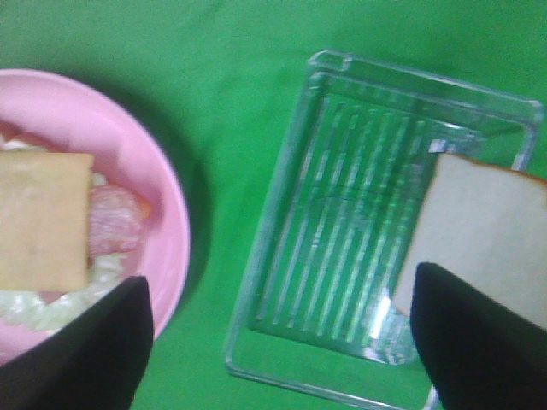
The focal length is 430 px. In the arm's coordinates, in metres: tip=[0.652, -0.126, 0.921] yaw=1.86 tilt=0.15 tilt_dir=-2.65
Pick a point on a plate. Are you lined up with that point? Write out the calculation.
Plate: pixel (52, 106)
Where the gripper would land: (276, 180)
Gap right in the image ≈ -0.150 m
Gap up in the image ≈ 0.047 m
Image right, in the arm's axes = (cos(yaw), sin(yaw)) = (cos(1.86), sin(1.86)) = (-0.285, 0.958)
Image up, in the arm's axes = (-sin(yaw), cos(yaw)) = (-0.958, -0.285)
Move = gap right × image right + gap up × image up = -0.150 × (-0.285, 0.958) + 0.047 × (-0.958, -0.285) = (-0.002, -0.157) m
New position = tip + move = (0.652, -0.126) + (-0.002, -0.157) = (0.650, -0.283) m
Distance to move = √((-0.002)² + (-0.157)²) = 0.157 m
Lined up (within 0.02 m)? 0.157 ≥ 0.02, so no
